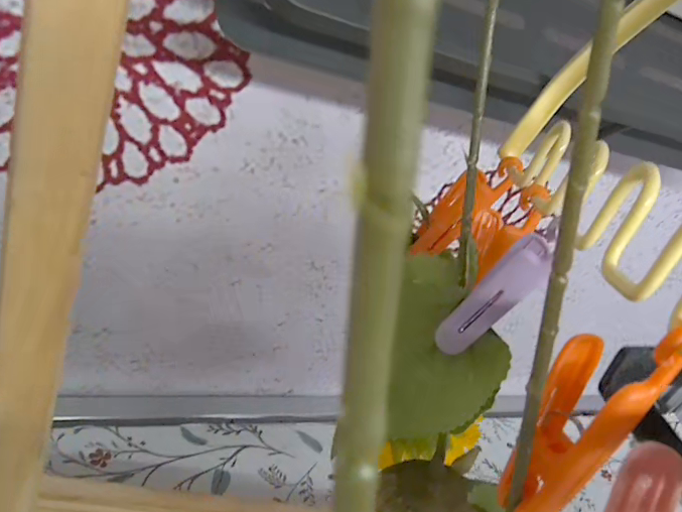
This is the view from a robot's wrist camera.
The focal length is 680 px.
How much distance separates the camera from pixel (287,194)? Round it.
Approximately 20 inches

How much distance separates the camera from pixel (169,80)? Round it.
Approximately 17 inches

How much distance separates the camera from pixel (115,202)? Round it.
Approximately 18 inches

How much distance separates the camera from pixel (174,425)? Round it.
Approximately 22 inches

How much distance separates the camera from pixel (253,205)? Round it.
Approximately 20 inches

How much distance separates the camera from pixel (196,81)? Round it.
Approximately 17 inches

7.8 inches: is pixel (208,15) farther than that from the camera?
Yes

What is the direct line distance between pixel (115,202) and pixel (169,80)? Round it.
Approximately 4 inches

